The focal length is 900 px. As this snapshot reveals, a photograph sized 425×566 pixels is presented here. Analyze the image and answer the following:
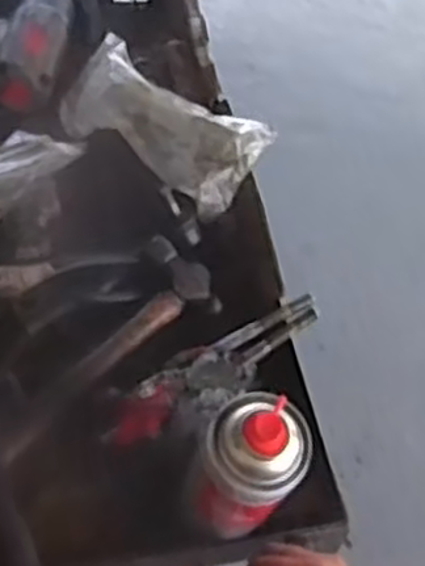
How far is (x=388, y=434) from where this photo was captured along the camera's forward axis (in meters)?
1.68

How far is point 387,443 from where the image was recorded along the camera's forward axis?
5.467ft

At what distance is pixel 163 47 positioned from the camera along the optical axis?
1054 millimetres

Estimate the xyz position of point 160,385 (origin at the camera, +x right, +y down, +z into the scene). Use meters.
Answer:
(-0.042, 0.083, 0.737)

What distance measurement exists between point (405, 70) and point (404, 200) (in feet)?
1.23

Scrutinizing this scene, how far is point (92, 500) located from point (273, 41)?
163.4cm

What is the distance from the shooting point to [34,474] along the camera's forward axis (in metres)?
0.73

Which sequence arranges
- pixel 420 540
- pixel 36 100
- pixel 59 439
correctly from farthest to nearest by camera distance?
1. pixel 420 540
2. pixel 36 100
3. pixel 59 439

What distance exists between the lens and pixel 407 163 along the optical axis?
1.97m

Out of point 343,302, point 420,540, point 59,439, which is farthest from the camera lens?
point 343,302

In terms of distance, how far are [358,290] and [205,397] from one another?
109.6 cm

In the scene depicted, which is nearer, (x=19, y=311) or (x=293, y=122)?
(x=19, y=311)

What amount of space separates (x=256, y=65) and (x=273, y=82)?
79mm

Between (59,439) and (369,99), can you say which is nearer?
(59,439)

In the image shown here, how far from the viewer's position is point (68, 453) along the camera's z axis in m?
0.74

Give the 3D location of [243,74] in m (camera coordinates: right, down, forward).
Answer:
(0.071, -0.482, 2.069)

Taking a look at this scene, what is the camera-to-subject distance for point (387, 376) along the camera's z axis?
5.665 ft

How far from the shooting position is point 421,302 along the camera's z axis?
5.956 feet

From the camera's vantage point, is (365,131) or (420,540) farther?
(365,131)

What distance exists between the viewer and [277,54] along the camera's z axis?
2.13 m

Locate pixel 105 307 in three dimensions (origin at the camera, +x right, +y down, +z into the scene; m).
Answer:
(-0.097, 0.022, 0.813)

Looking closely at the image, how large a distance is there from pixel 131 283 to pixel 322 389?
0.95 metres

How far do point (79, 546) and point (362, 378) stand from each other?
104.8cm
